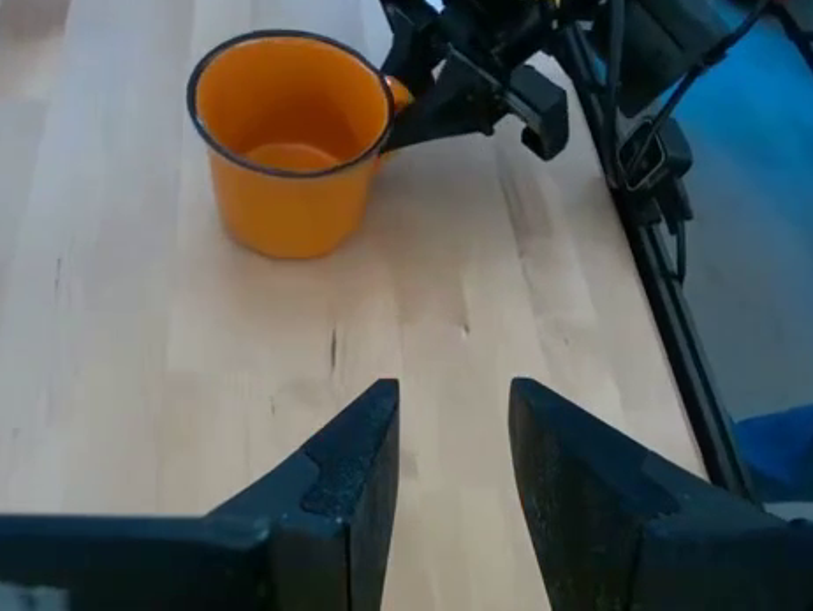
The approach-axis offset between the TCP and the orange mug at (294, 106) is 308mm.
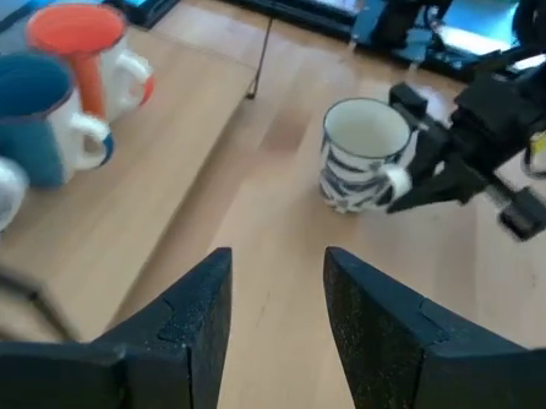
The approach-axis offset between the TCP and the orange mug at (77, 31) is 314mm.
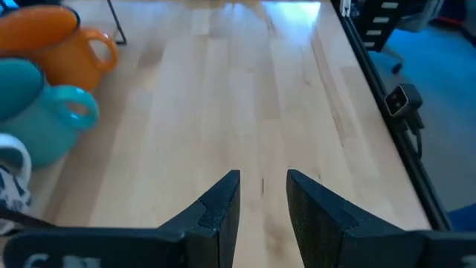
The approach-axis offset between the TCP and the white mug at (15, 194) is 125mm.
